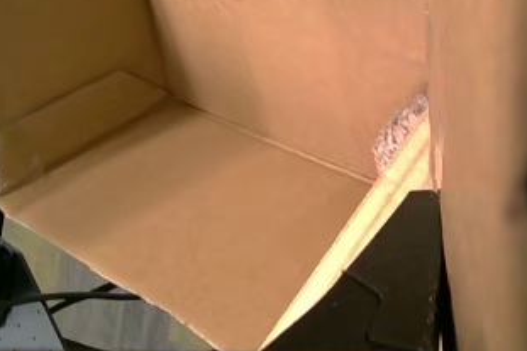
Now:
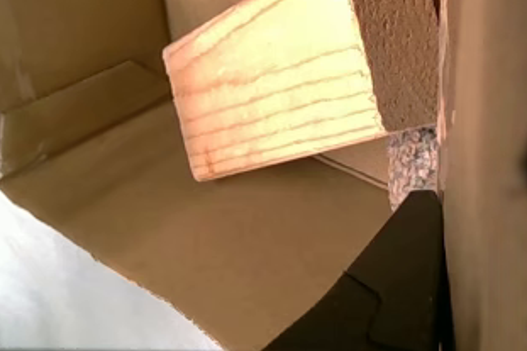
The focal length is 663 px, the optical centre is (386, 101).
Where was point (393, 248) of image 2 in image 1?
on the gripper
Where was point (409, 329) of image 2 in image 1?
on the gripper
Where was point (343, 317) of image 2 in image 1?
on the gripper
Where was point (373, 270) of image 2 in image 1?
on the gripper
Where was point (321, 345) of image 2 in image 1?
on the gripper
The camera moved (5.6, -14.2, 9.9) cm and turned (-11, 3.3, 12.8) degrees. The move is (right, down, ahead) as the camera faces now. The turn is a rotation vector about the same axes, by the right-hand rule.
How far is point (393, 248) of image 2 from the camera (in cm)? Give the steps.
In image 1: it moves with the camera, so can't triangulate
Depth ≈ 8.2 cm
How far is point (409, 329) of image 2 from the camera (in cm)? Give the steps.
In image 1: it moves with the camera, so can't triangulate
Depth ≈ 6.2 cm
